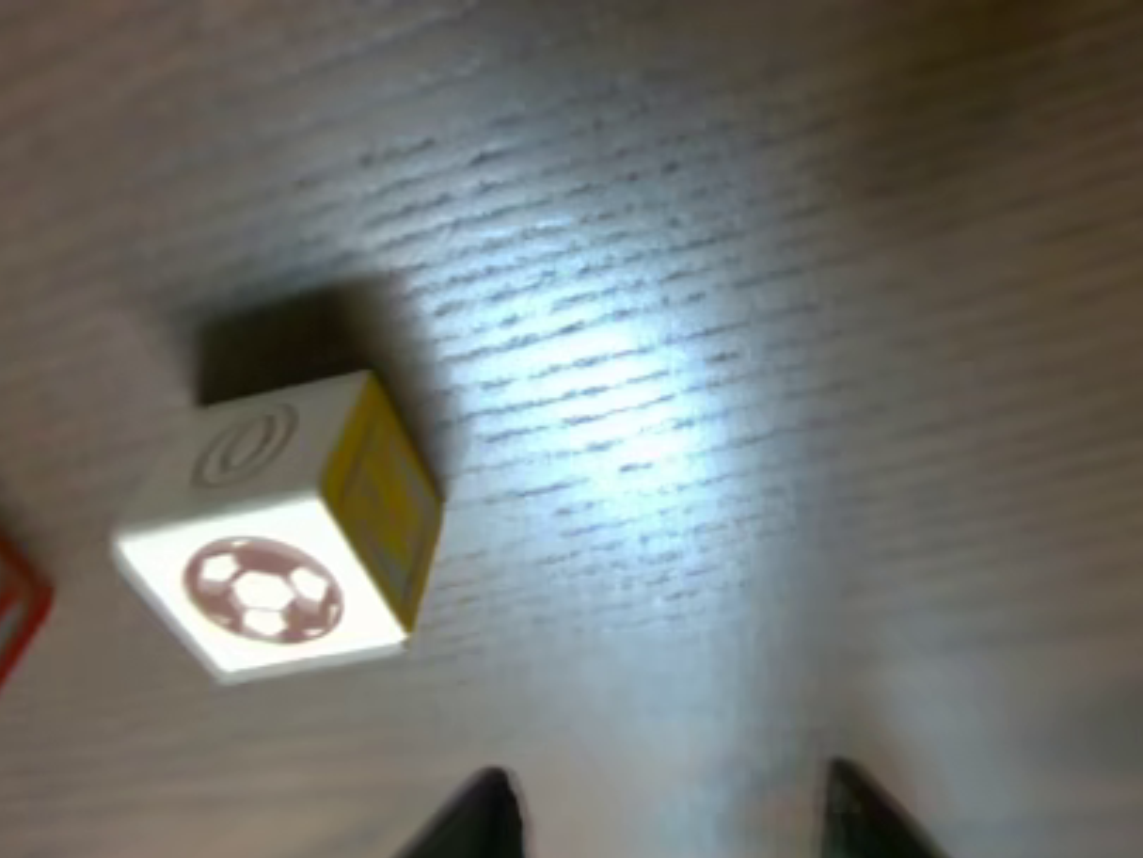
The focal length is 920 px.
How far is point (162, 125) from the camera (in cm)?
11.3
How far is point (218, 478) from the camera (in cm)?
12.1
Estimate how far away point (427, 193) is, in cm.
11.9
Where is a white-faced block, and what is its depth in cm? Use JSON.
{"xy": [280, 523], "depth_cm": 11.6}
